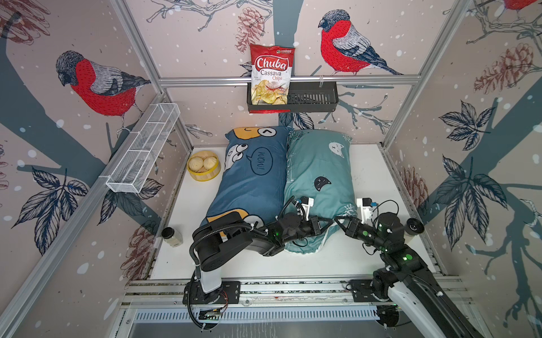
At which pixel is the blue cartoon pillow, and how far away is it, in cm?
(251, 184), 89.2 cm
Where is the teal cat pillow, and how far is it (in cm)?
(319, 166), 91.0 cm
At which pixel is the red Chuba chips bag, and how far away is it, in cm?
(272, 67), 84.2 cm
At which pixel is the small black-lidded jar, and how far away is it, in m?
(170, 235), 0.792 m
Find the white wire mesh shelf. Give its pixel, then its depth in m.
(125, 177), 0.706 m
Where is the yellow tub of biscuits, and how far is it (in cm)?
(203, 166), 108.6 cm
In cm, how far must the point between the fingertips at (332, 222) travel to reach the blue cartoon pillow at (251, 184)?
36.7
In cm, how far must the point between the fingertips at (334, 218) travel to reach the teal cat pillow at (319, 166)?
24.1
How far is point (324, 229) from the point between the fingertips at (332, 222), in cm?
5.3
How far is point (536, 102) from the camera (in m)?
0.528
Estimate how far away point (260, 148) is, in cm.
101.2
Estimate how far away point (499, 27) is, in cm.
61.5
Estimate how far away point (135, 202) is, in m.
0.816
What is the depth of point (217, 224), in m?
0.507
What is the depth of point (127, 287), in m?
0.763
